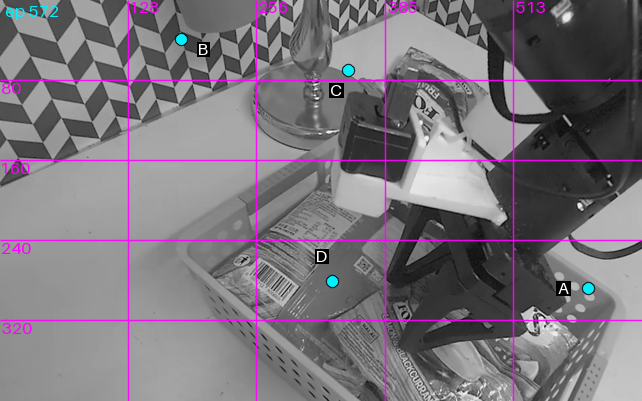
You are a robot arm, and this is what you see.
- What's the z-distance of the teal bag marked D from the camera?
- 33.4 centimetres.
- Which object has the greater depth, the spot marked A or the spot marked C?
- The spot marked C.
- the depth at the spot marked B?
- 56.2 centimetres.
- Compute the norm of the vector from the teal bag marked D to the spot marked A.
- 21.3 centimetres.
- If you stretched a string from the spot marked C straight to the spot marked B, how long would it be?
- 23.6 centimetres.
